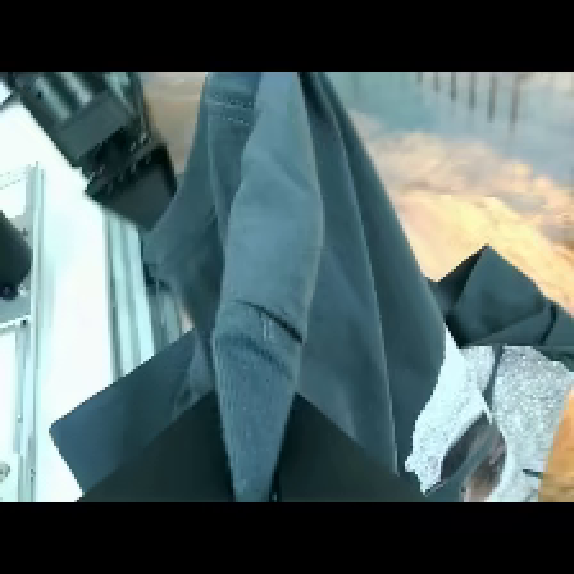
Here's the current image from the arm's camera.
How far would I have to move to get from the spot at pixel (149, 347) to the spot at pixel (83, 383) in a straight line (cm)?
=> ~7.3 centimetres.
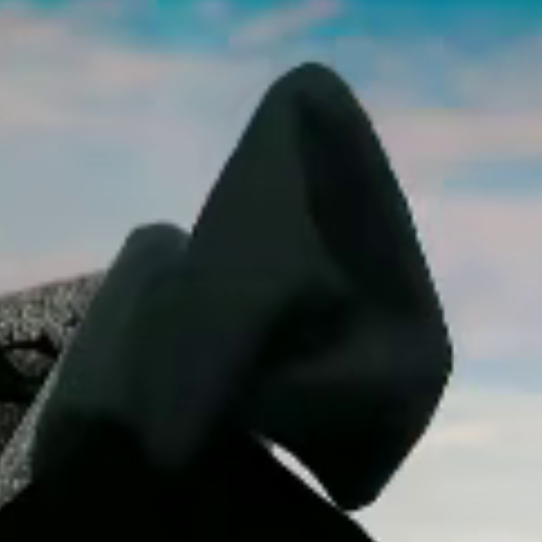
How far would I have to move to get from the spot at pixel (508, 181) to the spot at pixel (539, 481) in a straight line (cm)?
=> ~17.4 centimetres.
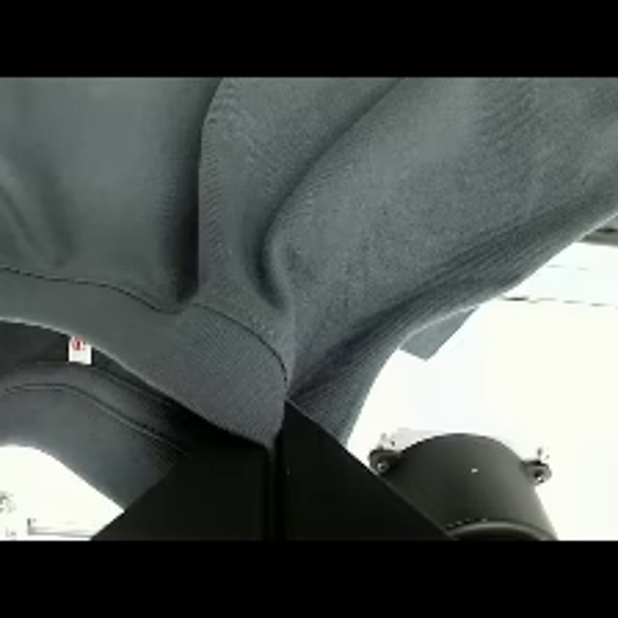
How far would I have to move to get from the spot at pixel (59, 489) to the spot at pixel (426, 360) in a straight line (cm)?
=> ~26.2 centimetres.
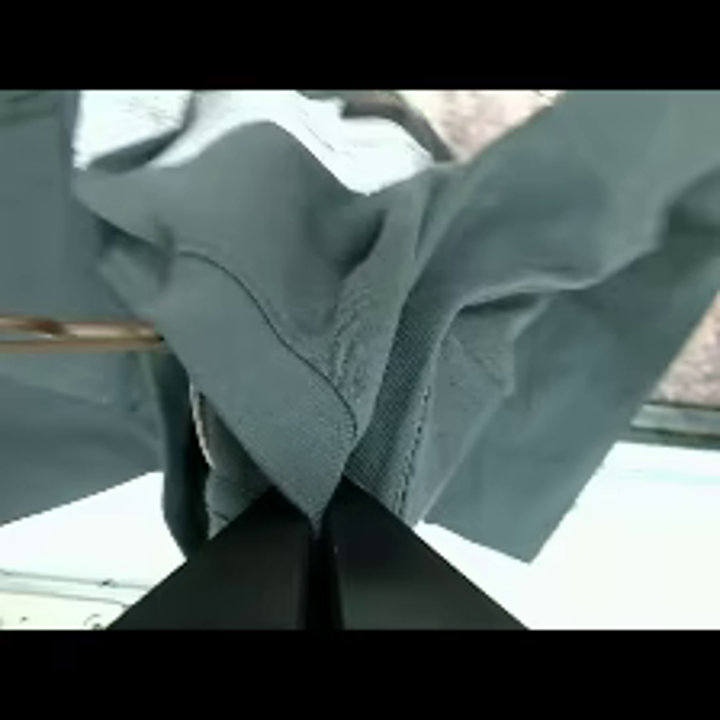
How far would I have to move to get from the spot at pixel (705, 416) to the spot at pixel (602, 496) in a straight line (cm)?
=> ~7.2 centimetres.
